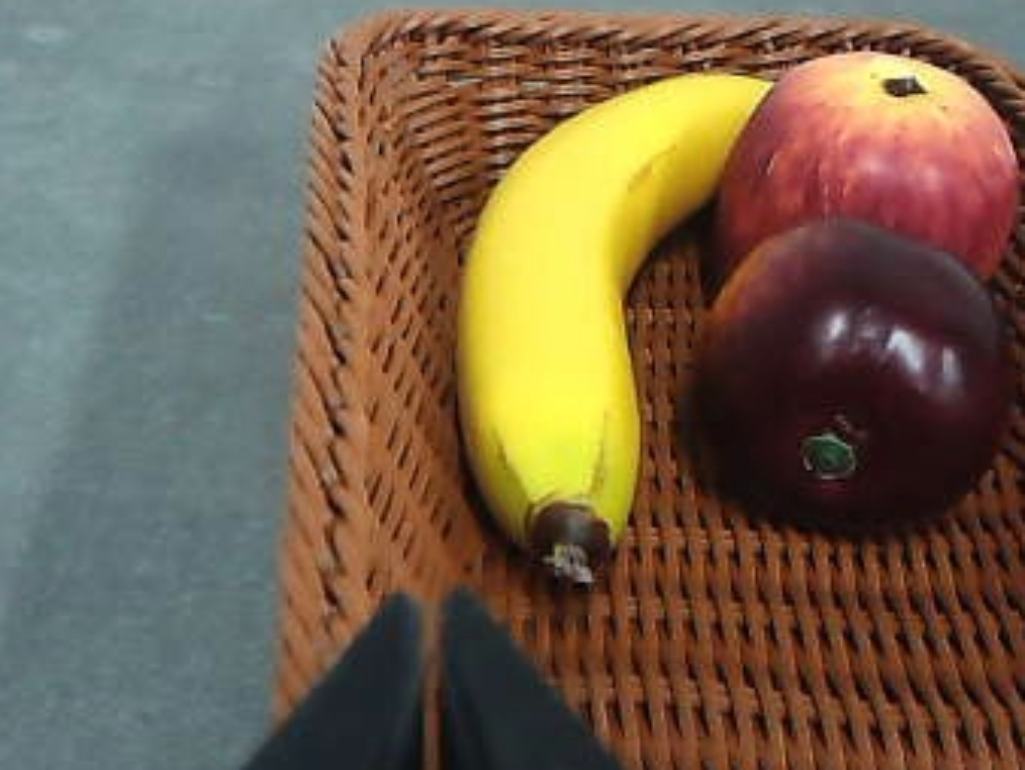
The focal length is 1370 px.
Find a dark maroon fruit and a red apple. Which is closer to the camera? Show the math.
Dark maroon fruit: at (856, 389), depth ~ 27.0 cm
Red apple: at (883, 140), depth ~ 31.5 cm
Depths: 27.0 < 31.5
Closer: dark maroon fruit
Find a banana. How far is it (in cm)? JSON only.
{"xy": [574, 216], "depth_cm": 31.9}
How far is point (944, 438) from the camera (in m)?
0.269
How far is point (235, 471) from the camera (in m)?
0.313
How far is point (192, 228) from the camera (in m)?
0.403
